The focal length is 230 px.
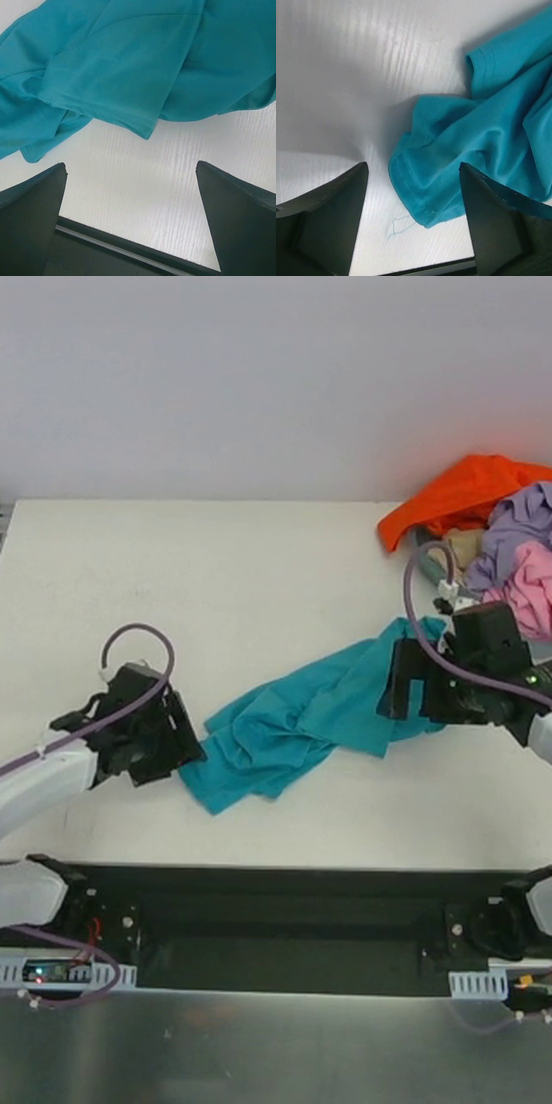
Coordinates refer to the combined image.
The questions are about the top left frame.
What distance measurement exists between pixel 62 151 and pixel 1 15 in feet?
0.654

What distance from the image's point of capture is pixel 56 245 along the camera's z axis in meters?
0.374

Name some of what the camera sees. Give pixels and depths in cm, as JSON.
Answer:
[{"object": "teal cloth", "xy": [121, 63], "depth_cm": 22.6}]

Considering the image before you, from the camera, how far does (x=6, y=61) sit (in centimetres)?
26.1

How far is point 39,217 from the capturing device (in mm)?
105

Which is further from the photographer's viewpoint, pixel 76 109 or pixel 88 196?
pixel 88 196

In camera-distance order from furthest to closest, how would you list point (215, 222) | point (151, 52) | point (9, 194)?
point (151, 52) → point (215, 222) → point (9, 194)

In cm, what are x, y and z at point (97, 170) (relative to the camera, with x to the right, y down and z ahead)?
(-5.7, 4.6, 31.2)

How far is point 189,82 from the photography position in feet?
0.703

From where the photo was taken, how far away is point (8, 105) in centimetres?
27.8

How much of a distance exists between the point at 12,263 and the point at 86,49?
7.82 inches

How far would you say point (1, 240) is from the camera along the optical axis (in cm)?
7.5

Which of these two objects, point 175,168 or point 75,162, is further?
point 75,162

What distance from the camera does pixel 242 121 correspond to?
0.784ft

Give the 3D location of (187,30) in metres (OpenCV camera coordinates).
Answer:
(0.044, -0.094, 0.198)

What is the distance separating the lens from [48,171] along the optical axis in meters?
0.122

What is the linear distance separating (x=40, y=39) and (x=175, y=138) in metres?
0.197

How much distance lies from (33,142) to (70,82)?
0.114 m
